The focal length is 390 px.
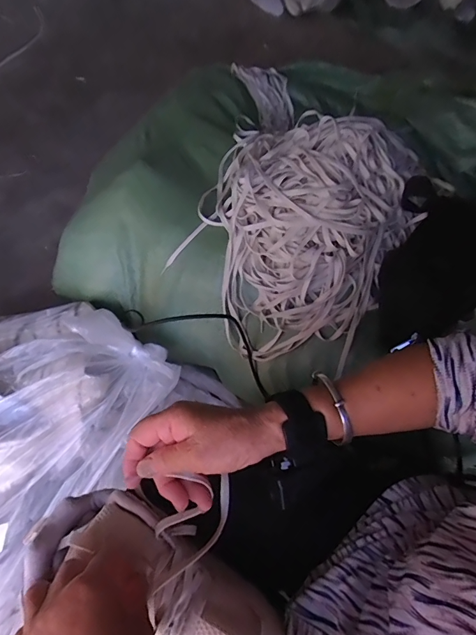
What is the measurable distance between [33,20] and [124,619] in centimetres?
240.8

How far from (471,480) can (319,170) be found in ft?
1.423

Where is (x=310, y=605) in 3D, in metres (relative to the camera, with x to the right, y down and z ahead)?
(0.063, 0.249, 0.336)

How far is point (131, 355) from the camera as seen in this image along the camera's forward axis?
2.093 ft

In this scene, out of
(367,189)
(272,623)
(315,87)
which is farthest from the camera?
(315,87)

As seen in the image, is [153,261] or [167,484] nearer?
[167,484]

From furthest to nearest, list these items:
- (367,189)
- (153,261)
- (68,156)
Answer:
(68,156), (153,261), (367,189)

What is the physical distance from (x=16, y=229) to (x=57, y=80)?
2.426 feet

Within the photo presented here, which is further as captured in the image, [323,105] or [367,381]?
[323,105]

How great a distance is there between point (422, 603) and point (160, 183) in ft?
2.134

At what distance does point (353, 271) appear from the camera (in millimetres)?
591

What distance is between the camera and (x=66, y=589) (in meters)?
0.249

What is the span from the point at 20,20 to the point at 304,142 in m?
2.011

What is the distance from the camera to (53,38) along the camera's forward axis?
166.7cm

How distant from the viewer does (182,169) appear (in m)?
0.706

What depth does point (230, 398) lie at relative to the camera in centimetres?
73.2

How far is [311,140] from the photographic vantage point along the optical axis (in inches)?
24.35

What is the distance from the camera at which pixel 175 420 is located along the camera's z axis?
317 mm

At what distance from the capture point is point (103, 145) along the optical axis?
117.9cm

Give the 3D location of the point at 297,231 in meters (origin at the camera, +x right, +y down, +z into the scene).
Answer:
(0.084, -0.121, 0.550)

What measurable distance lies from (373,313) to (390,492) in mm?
271

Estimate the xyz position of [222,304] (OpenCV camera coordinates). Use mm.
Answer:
(-25, -21, 611)

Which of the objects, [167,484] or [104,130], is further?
[104,130]
